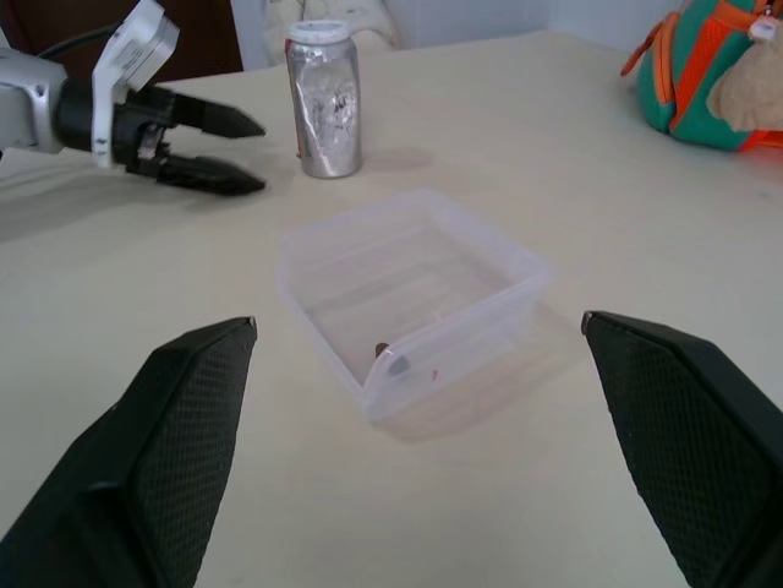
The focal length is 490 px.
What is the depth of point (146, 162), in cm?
33.4
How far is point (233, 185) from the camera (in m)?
0.363
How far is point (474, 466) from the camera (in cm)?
19.5
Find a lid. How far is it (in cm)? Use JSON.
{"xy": [308, 31], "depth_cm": 34.2}
